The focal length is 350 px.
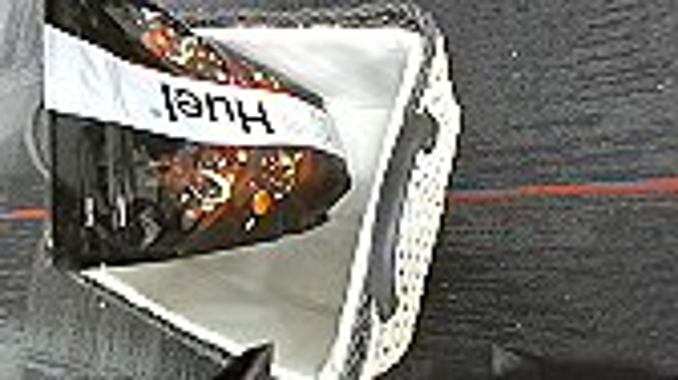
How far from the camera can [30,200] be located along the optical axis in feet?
2.42

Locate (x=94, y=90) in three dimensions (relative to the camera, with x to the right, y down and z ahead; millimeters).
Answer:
(-155, -68, 232)

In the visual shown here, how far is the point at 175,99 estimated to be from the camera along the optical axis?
283 mm

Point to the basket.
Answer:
(413, 204)

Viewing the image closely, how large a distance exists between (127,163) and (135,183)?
1.5 cm

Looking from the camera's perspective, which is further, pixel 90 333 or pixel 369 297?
pixel 90 333

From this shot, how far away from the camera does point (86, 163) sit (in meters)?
0.21

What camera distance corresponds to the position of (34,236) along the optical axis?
0.71 meters

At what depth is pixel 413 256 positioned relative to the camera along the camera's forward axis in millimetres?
315

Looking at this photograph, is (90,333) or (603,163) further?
(90,333)

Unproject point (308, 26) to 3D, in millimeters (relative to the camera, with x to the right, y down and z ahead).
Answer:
(-17, -140, 295)

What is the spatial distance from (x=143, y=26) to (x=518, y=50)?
0.37 metres

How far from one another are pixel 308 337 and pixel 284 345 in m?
0.03

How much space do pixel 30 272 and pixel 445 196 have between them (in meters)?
0.79

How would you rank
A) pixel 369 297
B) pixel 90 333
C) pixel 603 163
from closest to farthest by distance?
pixel 369 297 < pixel 603 163 < pixel 90 333

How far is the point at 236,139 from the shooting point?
308 millimetres

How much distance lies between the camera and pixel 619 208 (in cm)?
31.6

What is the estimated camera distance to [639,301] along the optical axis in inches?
11.72
